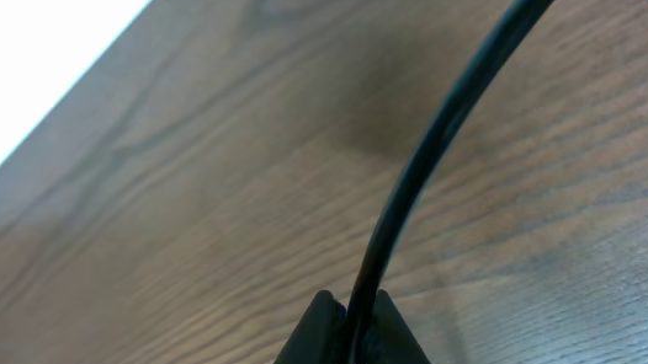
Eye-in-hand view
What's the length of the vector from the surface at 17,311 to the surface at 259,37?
~15.6 inches
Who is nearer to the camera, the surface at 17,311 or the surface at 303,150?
the surface at 303,150
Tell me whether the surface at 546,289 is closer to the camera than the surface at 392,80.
yep
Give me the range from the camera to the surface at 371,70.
~10.4 inches
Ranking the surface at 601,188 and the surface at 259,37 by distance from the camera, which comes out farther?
the surface at 259,37
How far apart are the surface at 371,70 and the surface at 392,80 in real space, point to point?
~0.7 inches
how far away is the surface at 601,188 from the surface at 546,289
~2.4 inches
